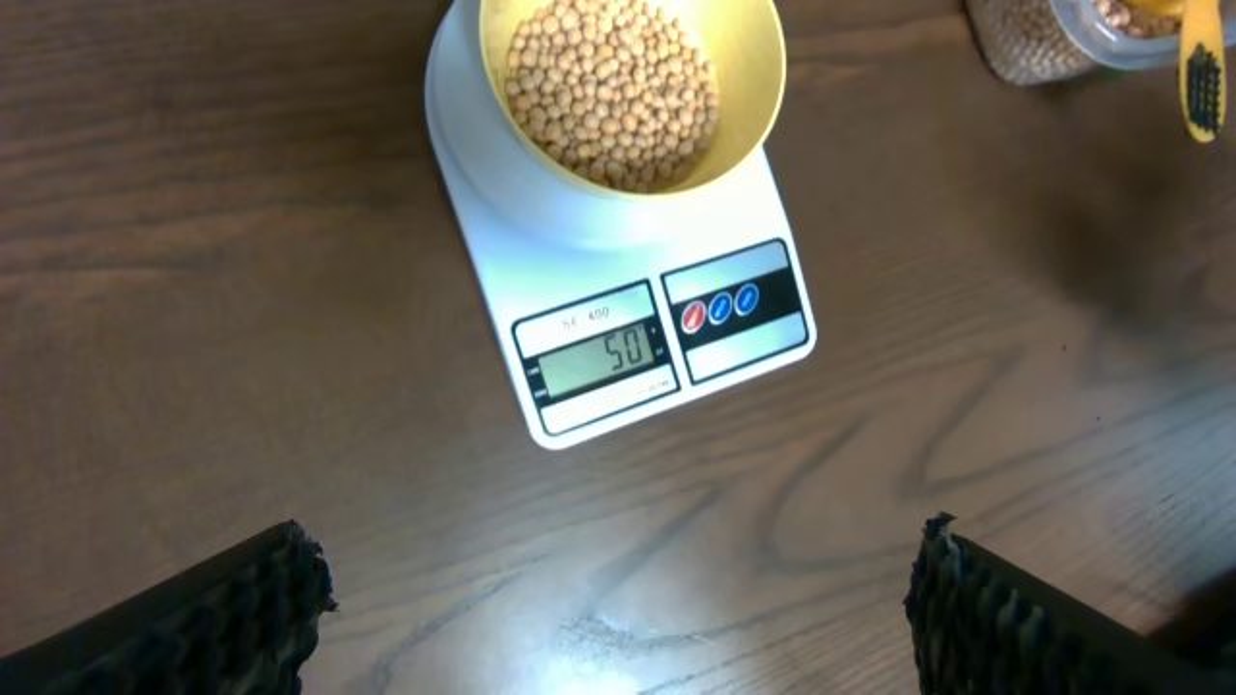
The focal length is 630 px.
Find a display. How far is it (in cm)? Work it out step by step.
Pixel: (611, 354)
Opposite edges: (545, 377), (647, 342)
Span in the image = sqrt((647 - 545)^2 + (377 - 342)^2) = 108 px
Physical span ≈ 5.0 cm
Depth = focal length * physical span / span in the image = 630 * 5.0 / 108 = 29.2 cm
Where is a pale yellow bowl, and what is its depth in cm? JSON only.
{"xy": [758, 85], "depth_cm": 25.9}
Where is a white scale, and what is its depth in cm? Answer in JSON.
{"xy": [646, 292], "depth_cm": 29.2}
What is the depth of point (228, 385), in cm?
26.9
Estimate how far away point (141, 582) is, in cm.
25.7
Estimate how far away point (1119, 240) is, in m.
0.386
